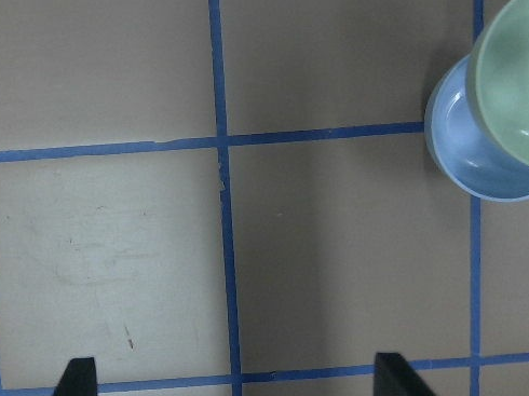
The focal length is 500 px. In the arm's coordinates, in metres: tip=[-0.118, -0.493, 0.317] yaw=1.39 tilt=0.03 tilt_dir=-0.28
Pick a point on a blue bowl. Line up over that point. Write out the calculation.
Blue bowl: at (463, 151)
Spot straight below the gripper: (208, 206)
Offset right in the image ≈ 0.231 m
Offset up in the image ≈ 0.051 m
Image right, in the arm's axes = (cos(yaw), sin(yaw)) = (cos(1.39), sin(1.39)) = (0.180, 0.984)
Image up, in the arm's axes = (-sin(yaw), cos(yaw)) = (-0.984, 0.180)
Move = offset right × image right + offset up × image up = 0.231 × (0.180, 0.984) + 0.051 × (-0.984, 0.180) = (-0.009, 0.236) m
New position = tip + move = (-0.118, -0.493) + (-0.009, 0.236) = (-0.127, -0.257) m
Distance to move = √((-0.009)² + 0.236²) = 0.236 m
Already lined up (within 0.02 m)? 0.236 ≥ 0.02, so no
